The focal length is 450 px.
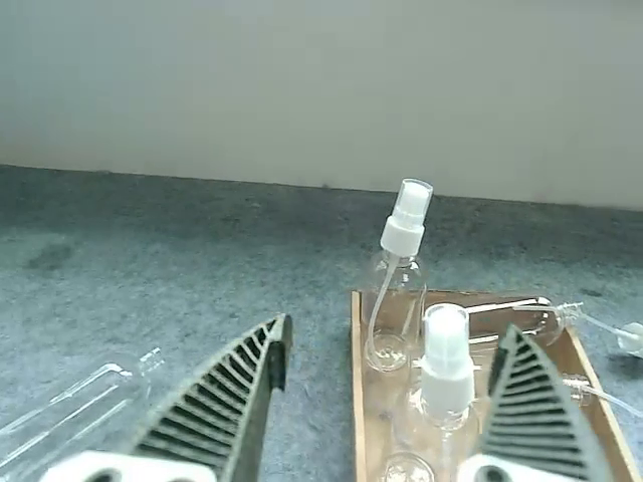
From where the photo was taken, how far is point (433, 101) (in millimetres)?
432

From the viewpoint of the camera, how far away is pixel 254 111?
0.449 m

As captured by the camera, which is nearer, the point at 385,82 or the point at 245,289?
the point at 245,289

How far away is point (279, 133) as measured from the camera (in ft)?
1.518

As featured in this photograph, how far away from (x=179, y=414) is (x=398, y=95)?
396 mm

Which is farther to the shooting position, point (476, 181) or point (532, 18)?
point (476, 181)

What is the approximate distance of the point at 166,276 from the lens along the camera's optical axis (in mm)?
391

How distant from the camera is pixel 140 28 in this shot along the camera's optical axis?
406 mm

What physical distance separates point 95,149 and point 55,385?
10.73 inches

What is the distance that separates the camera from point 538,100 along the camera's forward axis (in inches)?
16.77

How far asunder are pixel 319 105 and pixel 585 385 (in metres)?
0.321

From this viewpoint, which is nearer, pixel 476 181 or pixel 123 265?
pixel 123 265

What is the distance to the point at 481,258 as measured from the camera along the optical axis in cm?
42.6

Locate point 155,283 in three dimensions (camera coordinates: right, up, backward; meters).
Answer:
(-0.151, -0.036, -0.385)

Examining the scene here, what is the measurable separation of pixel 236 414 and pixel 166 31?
409 millimetres

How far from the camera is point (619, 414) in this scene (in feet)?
1.037

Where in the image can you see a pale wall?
(322, 81)

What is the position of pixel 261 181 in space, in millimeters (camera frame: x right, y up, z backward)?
(-79, 67, -502)
